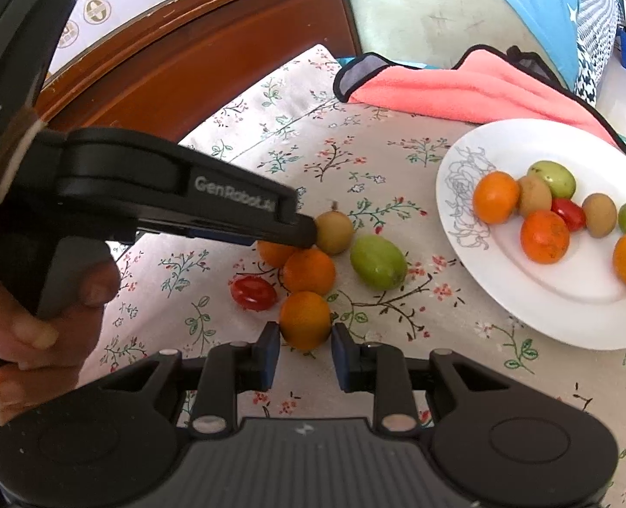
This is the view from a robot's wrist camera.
| point (137, 128) distance from lens | 281 mm. |
| the green fruit at pixel (378, 262) distance from lens | 169 mm. |
| the brown kiwi-like fruit at pixel (334, 233) distance from lens | 196 mm. |
| the red tomato at pixel (253, 293) distance from lens | 190 mm. |
| point (143, 418) distance from lens | 53 mm. |
| the white plate at pixel (576, 310) distance from lens | 130 mm. |
| measured distance point (465, 248) to the red tomato at pixel (253, 293) | 127 mm. |
| point (493, 367) farther than point (251, 215) by | 40 mm. |
